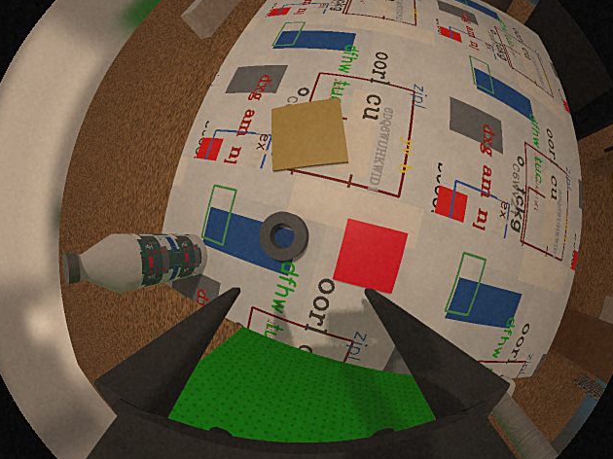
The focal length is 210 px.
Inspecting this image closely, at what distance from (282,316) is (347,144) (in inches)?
9.89

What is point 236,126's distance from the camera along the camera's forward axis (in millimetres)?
297

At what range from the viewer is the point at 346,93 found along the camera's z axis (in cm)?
26.3

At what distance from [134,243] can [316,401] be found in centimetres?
66.5

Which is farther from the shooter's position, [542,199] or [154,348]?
[542,199]

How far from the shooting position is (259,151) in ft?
0.944

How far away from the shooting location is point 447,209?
0.771 feet

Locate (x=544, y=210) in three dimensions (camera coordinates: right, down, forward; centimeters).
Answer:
(40.4, -3.1, 19.1)

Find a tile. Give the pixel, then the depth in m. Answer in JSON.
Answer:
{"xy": [370, 256], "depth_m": 0.248}

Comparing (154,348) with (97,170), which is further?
(97,170)

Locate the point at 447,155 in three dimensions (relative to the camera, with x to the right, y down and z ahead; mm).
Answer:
(194, -103, 235)

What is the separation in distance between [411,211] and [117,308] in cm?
237.7

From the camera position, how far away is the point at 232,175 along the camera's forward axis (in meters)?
0.296

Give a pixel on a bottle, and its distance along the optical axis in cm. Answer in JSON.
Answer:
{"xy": [136, 261], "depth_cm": 17.2}

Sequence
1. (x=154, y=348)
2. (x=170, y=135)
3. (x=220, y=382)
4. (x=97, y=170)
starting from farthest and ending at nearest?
(x=97, y=170)
(x=170, y=135)
(x=220, y=382)
(x=154, y=348)

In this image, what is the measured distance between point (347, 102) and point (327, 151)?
0.087m

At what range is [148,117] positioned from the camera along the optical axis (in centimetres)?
129.3

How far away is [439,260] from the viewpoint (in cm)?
23.6

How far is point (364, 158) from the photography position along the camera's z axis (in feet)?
0.847
